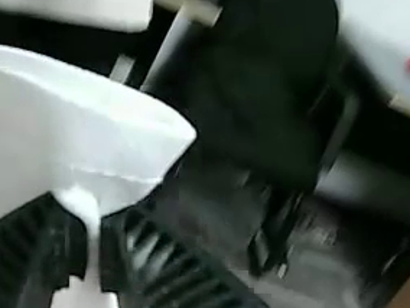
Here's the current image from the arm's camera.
Query: How much distance separates the camera from the dark chair at pixel (270, 65)?
Result: 2.04 m
Query: Distance of the point at (182, 6) from the lens?
Result: 1.73 m
Query: distance the dark chair at pixel (270, 65) and the point at (368, 183)
Result: 0.59 m
Query: Give me the depth of the point at (256, 184).
Result: 2.57 m
Query: Please report the distance between the lens and the point at (260, 187).
Result: 2.56 m
Query: Looking at this photo, is the point at (368, 183) farther from the camera than the point at (220, 93)? (Y/N)
Result: Y
